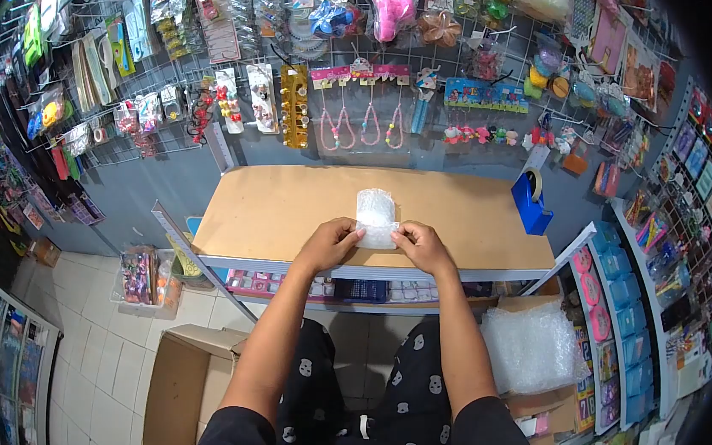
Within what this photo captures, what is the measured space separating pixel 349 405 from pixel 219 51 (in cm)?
126.4

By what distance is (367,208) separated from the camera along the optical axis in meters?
0.572

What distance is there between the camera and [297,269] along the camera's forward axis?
44.3 cm

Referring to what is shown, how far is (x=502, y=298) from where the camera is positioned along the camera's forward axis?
0.628 meters

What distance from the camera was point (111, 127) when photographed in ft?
1.699

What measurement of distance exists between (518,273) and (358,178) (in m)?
0.459

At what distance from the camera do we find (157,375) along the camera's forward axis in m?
0.552

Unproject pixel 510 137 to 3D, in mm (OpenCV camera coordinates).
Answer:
(401, -222, 566)

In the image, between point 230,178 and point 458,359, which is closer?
point 458,359

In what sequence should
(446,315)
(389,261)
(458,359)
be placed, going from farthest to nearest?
(389,261), (446,315), (458,359)

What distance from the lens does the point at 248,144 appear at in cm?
67.4

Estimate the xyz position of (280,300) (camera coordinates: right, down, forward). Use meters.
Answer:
(-0.124, 0.129, 0.409)

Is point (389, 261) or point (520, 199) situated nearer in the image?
point (389, 261)

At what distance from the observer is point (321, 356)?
57.5 centimetres

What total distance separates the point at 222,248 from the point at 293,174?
0.270 metres

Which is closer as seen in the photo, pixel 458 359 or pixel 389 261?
pixel 458 359

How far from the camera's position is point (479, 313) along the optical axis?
0.629 m

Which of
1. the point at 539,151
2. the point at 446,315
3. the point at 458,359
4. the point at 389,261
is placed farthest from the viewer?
the point at 539,151

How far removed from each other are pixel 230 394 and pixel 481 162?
0.797m

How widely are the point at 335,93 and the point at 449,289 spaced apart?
47.0 centimetres

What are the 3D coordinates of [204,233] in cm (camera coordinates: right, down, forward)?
(-35.7, 2.2, 54.3)

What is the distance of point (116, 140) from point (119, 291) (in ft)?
3.159

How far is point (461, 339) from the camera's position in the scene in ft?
1.260
